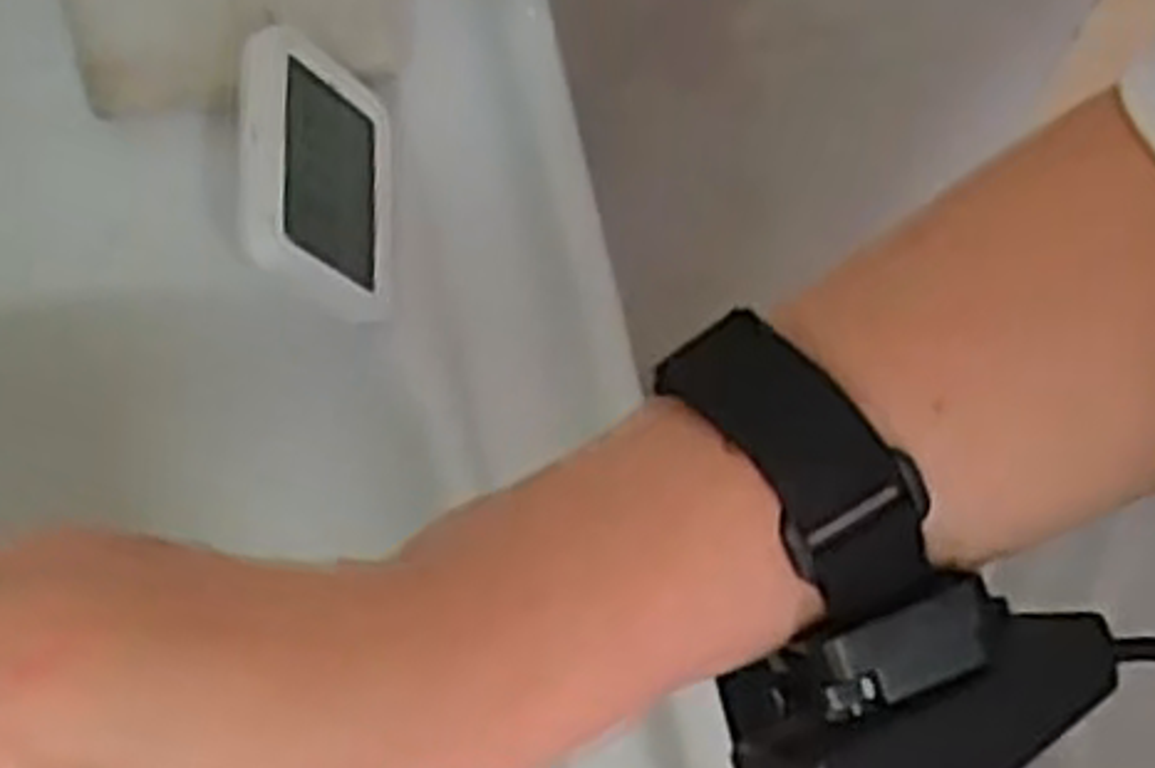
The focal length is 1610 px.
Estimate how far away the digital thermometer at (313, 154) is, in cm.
51.6
